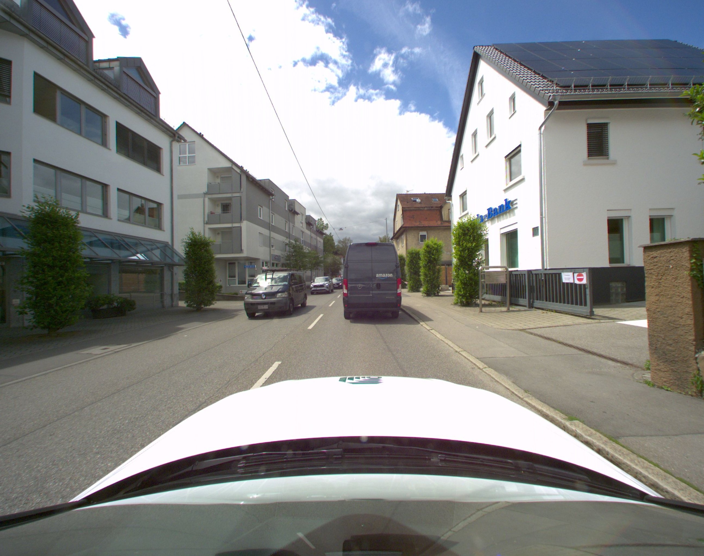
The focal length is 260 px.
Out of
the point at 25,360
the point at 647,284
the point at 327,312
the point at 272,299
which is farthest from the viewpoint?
the point at 327,312

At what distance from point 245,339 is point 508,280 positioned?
29.6ft

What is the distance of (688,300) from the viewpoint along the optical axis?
2.99 meters

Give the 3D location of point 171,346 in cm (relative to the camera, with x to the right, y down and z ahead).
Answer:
(-457, 170, 649)

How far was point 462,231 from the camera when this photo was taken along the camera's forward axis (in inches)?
454

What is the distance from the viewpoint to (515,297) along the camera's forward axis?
1061 cm

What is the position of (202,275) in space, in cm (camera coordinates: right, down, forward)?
(-780, -3, 1327)

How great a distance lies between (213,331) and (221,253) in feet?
62.6

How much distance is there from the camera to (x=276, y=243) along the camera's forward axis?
3186cm

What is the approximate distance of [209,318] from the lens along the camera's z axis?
1091cm

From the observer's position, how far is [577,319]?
736 cm

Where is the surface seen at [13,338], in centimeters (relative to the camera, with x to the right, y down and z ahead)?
(-935, 167, 718)

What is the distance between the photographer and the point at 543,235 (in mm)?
9407

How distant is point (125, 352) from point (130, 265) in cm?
971

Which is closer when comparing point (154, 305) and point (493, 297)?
point (493, 297)

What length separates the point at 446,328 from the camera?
24.2ft

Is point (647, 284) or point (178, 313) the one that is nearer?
point (647, 284)

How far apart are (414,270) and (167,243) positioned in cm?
1720

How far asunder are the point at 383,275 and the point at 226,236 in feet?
75.2

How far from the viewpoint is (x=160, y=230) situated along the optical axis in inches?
596

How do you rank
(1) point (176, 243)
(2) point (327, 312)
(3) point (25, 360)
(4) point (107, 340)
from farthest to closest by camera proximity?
(1) point (176, 243)
(2) point (327, 312)
(4) point (107, 340)
(3) point (25, 360)

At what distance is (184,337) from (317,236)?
151ft

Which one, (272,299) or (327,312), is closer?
(272,299)
